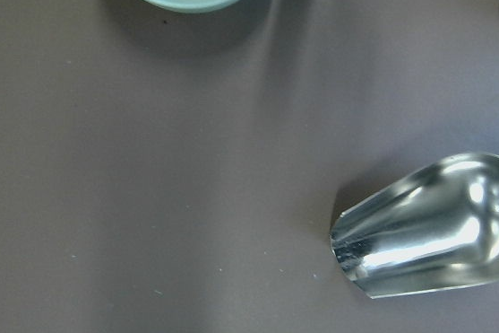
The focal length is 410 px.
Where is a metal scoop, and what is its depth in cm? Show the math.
Location: (458, 223)
Endpoints: (435, 163), (450, 288)
Size in pixels = sqrt((450 - 435)**2 + (288 - 163)**2) = 126 px
True size ~ 9.6 cm
Depth = focal length * true size / size in pixels = 410 * 9.6 / 126 = 31.2 cm
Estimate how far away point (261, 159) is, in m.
0.332
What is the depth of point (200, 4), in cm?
28.6
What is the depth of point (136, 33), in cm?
32.8
